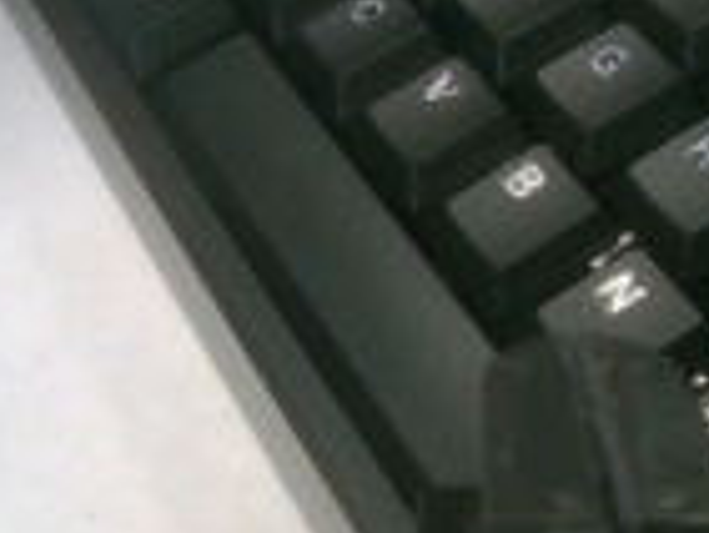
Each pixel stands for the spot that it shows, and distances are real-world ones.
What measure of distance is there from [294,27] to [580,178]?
4.9 cm

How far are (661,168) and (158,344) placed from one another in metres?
0.071

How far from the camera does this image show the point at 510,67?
0.141 meters

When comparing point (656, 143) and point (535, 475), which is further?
point (656, 143)

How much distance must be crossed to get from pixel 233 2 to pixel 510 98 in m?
0.048

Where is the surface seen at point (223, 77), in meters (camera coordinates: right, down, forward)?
(-0.017, -0.025, 0.152)

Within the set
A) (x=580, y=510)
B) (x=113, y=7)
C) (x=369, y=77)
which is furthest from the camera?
(x=113, y=7)

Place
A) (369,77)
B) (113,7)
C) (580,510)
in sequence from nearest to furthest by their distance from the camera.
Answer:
(580,510) < (369,77) < (113,7)

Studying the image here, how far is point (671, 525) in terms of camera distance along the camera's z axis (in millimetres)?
70

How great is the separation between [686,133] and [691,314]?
27mm

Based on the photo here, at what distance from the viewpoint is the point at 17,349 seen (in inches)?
6.18

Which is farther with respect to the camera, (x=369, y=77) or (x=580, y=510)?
(x=369, y=77)

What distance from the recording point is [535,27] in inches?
5.57

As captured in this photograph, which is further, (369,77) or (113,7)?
(113,7)

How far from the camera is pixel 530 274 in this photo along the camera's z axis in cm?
12.2

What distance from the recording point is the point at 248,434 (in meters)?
0.141

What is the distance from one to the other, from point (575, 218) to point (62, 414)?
2.88 inches

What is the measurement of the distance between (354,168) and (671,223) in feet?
0.132

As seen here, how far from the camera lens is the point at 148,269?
16.0cm

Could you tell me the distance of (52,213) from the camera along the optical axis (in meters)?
0.170

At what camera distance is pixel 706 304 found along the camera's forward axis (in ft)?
0.386

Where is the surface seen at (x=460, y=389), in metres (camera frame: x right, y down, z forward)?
(0.012, 0.013, 0.117)

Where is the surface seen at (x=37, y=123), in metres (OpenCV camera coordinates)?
(-0.049, -0.022, 0.182)
